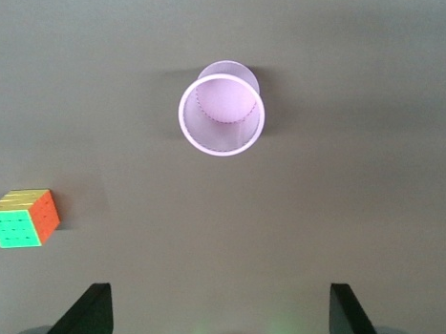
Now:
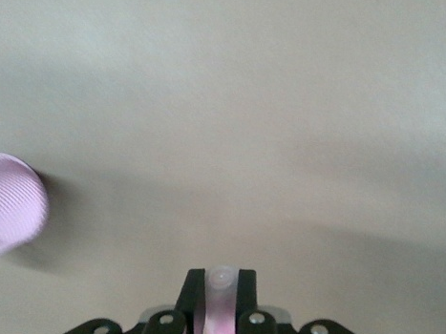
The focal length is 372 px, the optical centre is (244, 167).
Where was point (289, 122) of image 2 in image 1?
out of view
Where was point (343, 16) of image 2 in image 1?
out of view
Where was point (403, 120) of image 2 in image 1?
out of view
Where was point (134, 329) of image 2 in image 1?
on the gripper
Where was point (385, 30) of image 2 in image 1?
out of view
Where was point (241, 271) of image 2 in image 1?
on the gripper
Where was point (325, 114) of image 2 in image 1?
out of view
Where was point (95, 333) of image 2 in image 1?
on the gripper
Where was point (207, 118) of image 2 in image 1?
out of view
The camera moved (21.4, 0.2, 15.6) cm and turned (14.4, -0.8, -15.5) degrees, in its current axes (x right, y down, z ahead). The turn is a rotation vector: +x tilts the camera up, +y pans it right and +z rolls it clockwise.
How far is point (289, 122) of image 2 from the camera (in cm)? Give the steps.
In image 1: out of view, so can't triangulate
Depth by eye ~ 29.2 cm
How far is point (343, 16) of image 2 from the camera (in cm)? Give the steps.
In image 1: out of view, so can't triangulate
Depth by eye ~ 27.5 cm
